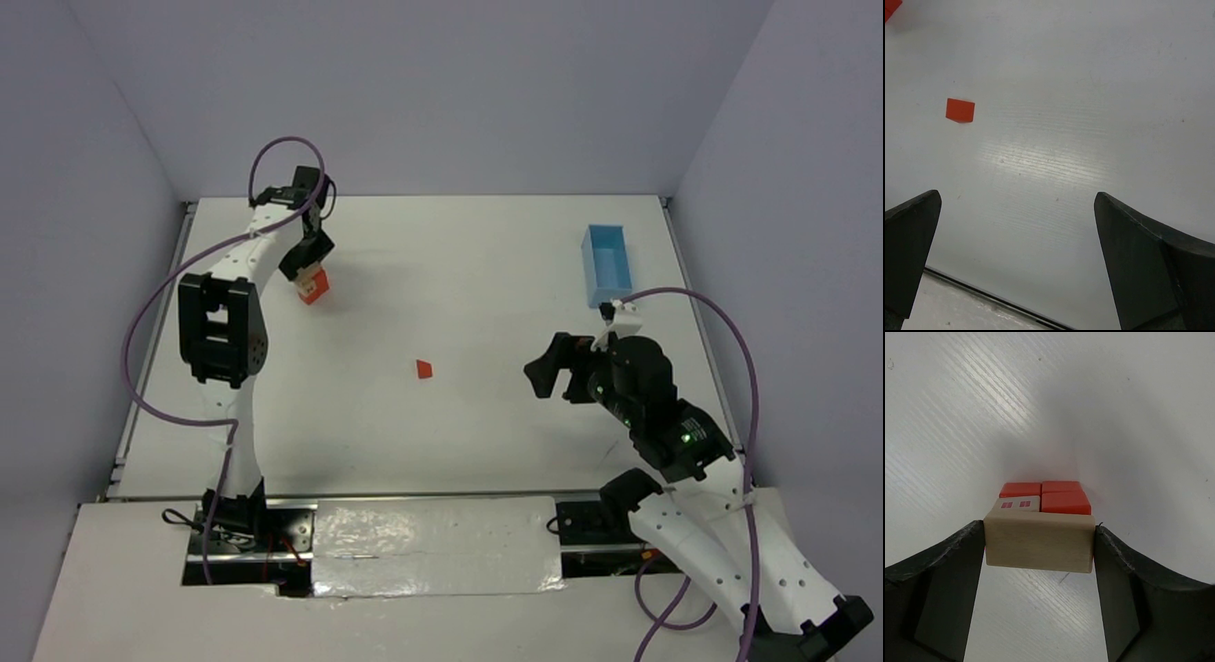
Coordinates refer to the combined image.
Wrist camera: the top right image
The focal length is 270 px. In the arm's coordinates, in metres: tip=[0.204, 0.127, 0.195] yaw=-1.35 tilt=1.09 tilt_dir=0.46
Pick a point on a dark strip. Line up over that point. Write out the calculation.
Dark strip: at (992, 296)
Going straight down, the gripper lands at: (1088, 203)
Offset right in the image ≈ -0.128 m
Offset up in the image ≈ -0.118 m
Image right, in the arm's axes = (cos(yaw), sin(yaw)) = (cos(-1.35), sin(-1.35)) = (0.219, -0.976)
Image up, in the arm's axes = (-sin(yaw), cos(yaw)) = (0.976, 0.219)
Move = offset right × image right + offset up × image up = -0.128 × (0.219, -0.976) + (-0.118) × (0.976, 0.219) = (-0.143, 0.099) m
Target = tip + move = (0.204, 0.127) + (-0.143, 0.099) = (0.061, 0.226) m
Length of the move = √((-0.143)² + 0.099²) = 0.174 m
Lined up to begin with (within 0.02 m)? 0.174 ≥ 0.02, so no
